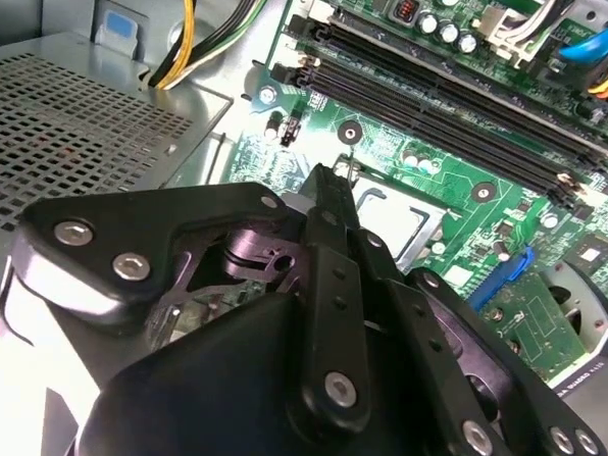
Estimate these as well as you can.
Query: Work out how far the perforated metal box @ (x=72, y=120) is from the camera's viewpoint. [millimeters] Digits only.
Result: 134
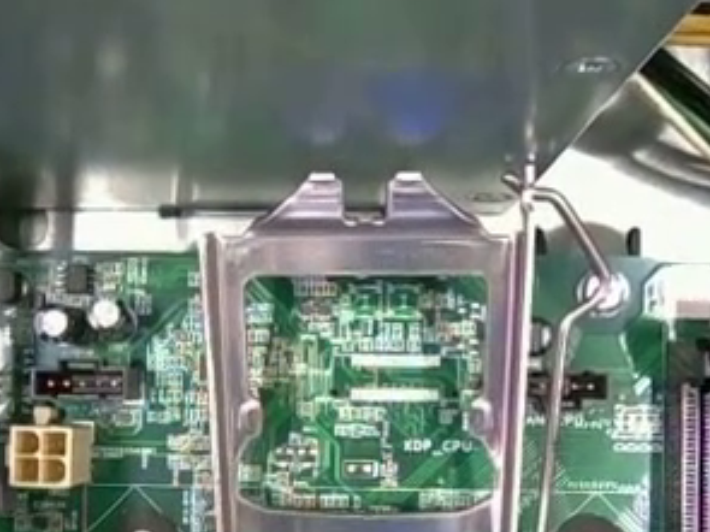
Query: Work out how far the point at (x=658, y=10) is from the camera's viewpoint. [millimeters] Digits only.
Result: 86
